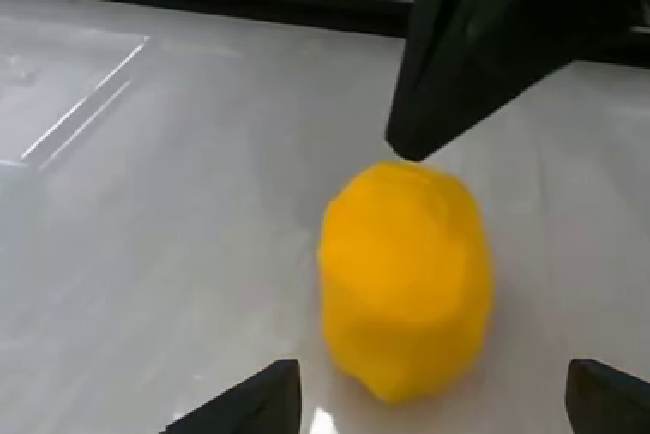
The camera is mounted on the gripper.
What width must the gripper clear to close on the plump orange-yellow lemon-shaped toy fruit located at (403, 249)?
Approximately 4.3 cm
How long does the plump orange-yellow lemon-shaped toy fruit located at (403, 249) measure from end to end?
Approximately 6.1 cm
